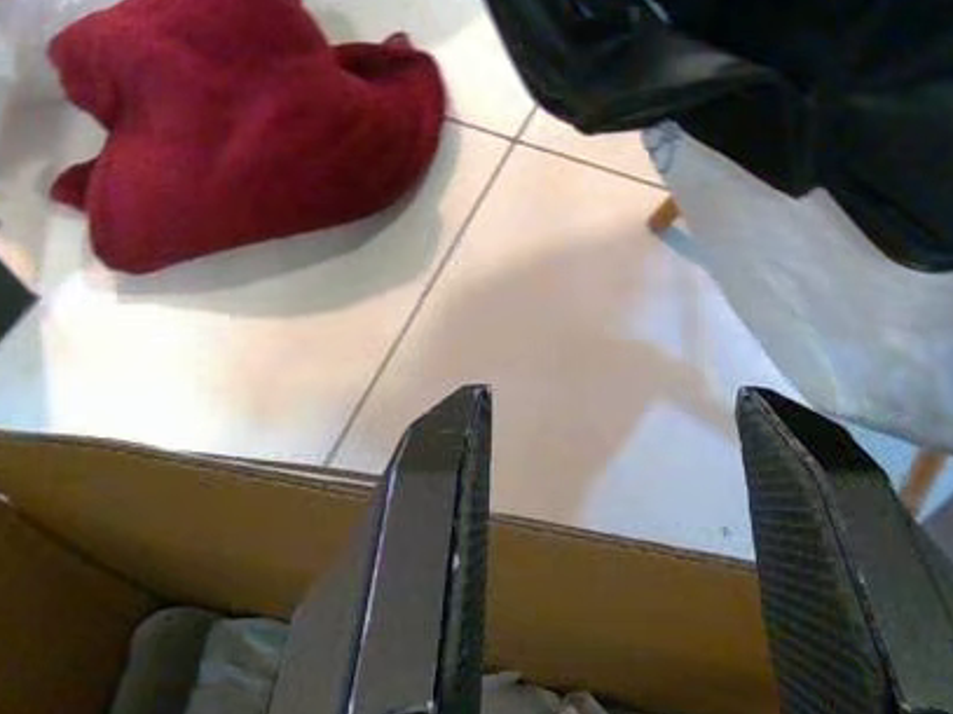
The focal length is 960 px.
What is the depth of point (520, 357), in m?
0.84
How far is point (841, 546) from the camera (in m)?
0.08
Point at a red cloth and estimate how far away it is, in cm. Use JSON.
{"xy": [251, 132], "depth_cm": 82.7}
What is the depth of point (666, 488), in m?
0.78
